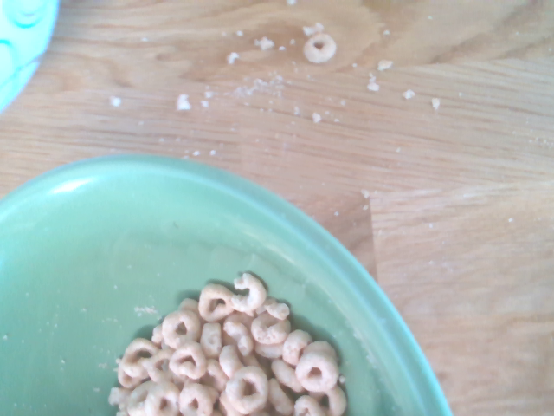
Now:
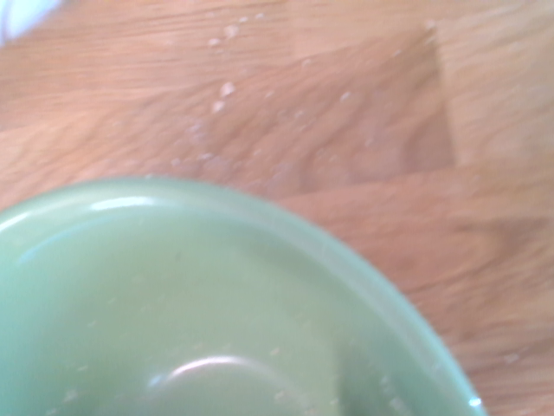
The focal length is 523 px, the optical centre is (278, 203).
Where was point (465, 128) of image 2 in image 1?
[388, 291]
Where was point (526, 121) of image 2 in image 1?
[436, 292]
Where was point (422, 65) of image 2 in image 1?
[357, 229]
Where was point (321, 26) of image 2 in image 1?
[271, 176]
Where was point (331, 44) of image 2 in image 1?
[280, 196]
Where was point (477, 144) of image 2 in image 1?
[396, 306]
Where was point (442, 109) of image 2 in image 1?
[371, 271]
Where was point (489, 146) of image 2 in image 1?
[406, 309]
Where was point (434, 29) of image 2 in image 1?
[368, 199]
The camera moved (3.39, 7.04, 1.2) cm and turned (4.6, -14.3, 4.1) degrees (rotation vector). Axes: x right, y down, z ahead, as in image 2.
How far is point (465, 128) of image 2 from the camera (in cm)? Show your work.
Same point in image 1: (388, 291)
Lens distortion: small
With the camera's turn undone = (388, 291) rotated by (-4.6, 14.3, -4.1) degrees = (547, 331)
Disparity in y = 331 - 128 = 203 px
Pixels from centre = 331 - 203 = 128 px
Depth = (focal length · move down - pixels from centre · move ahead) / disparity = (523 · 7.04 - 128 · 1.2) / 203 = (3681.92 - 153.6) / 203 = 3528.32 / 203 = 17.4 cm
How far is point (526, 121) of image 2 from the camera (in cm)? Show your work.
Same point in image 1: (436, 292)
Lens distortion: small
With the camera's turn undone = (436, 292) rotated by (-4.6, 14.3, -4.1) degrees = (607, 331)
Disparity in y = 331 - 121 = 210 px
Pixels from centre = 331 - 203 = 128 px
Depth = (focal length · move down - pixels from centre · move ahead) / disparity = (523 · 7.04 - 128 · 1.2) / 210 = (3681.92 - 153.6) / 210 = 3528.32 / 210 = 16.8 cm
